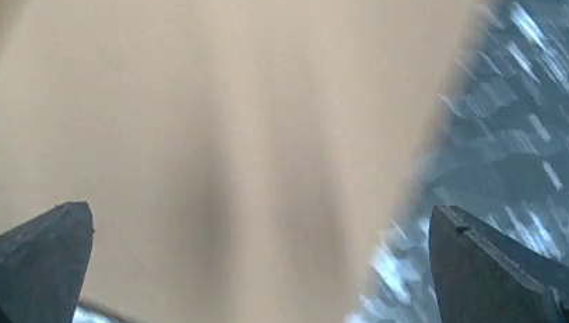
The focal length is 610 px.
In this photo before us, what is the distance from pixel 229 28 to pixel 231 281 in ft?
0.342

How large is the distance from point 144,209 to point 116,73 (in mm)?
56

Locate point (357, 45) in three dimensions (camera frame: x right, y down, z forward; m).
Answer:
(0.031, -0.049, 0.257)

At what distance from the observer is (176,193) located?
0.811 feet

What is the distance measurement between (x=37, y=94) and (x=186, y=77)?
60 mm

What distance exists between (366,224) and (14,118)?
0.150 m

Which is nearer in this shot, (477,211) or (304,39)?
(304,39)

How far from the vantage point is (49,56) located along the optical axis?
0.245m

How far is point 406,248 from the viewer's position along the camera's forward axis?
1.047 feet

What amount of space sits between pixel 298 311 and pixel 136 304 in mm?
65

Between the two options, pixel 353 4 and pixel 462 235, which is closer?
pixel 462 235

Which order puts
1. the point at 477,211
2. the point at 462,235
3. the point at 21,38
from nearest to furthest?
the point at 462,235, the point at 21,38, the point at 477,211

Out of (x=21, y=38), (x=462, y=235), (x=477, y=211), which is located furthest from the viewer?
(x=477, y=211)

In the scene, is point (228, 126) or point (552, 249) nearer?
point (228, 126)

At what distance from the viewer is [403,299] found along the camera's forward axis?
318 mm

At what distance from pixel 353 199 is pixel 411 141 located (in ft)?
0.115

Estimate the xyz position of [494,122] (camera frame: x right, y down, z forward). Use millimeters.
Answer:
(113, -21, 326)

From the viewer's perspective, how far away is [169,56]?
0.817 feet

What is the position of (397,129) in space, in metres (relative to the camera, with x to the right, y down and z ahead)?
(0.048, -0.014, 0.257)

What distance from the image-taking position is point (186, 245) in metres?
0.247

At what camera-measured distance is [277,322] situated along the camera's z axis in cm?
24.9

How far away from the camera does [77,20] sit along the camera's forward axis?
247 mm

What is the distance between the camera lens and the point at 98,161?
0.803 feet
